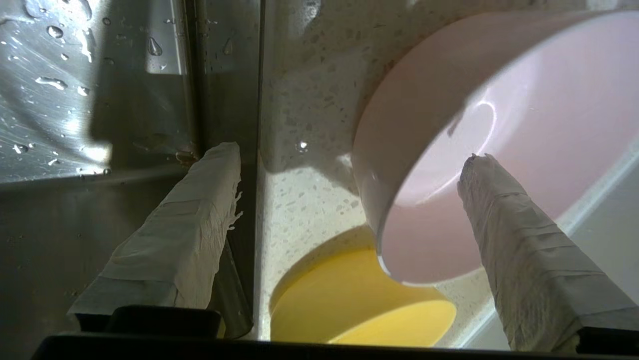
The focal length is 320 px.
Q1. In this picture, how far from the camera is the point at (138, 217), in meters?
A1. 0.327 meters.

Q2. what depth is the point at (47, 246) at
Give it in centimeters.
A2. 28.7 centimeters.

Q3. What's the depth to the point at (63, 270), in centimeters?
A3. 27.9 centimeters.

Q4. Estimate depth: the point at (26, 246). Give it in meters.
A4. 0.282 meters.

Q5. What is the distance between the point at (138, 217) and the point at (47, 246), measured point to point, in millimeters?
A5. 75 millimeters.

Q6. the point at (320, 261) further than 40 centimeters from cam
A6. No.

